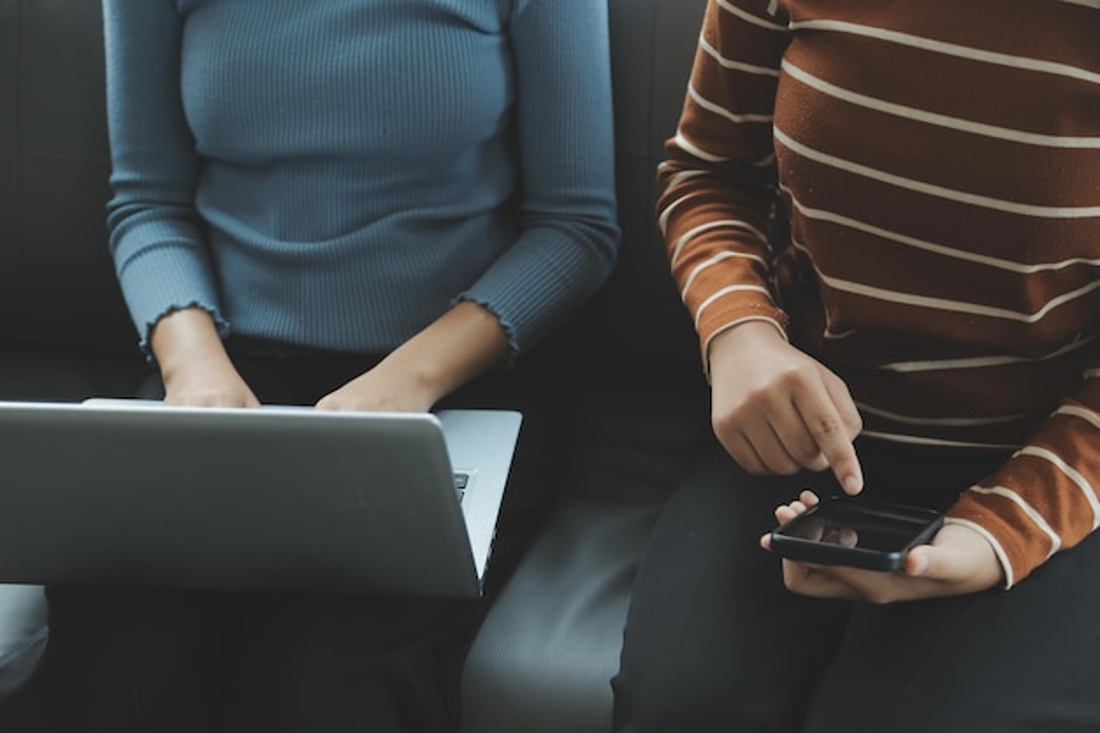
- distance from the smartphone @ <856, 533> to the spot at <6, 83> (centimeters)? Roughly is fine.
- 112 cm or so.
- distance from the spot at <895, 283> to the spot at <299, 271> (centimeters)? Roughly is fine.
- 61 cm or so.
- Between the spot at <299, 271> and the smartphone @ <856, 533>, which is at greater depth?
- The spot at <299, 271>, by depth.
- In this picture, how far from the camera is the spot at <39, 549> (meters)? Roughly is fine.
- 1.73 m.
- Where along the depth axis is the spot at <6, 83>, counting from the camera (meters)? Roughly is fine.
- Depth: 2.31 m.
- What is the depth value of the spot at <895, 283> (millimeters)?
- Roughly 1754 mm from the viewpoint.
